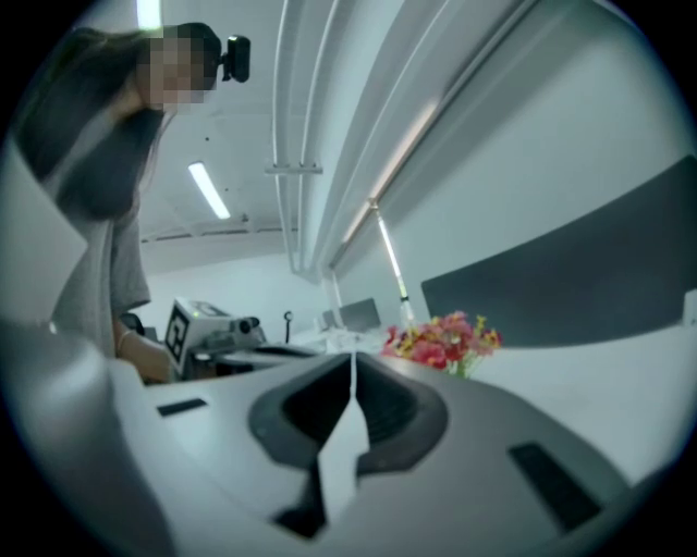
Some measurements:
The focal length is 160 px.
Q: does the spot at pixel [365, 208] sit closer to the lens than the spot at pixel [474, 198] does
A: No
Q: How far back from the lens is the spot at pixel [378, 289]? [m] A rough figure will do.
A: 1.5 m
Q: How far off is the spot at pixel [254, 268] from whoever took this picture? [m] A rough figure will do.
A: 3.2 m
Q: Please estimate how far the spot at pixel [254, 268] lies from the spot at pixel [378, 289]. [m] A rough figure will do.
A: 2.9 m
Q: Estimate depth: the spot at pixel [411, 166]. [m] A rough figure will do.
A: 0.8 m
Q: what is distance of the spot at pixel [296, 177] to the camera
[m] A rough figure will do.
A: 2.1 m
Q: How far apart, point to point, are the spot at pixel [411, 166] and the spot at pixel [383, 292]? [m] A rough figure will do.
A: 1.0 m
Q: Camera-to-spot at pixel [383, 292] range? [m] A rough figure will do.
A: 1.4 m
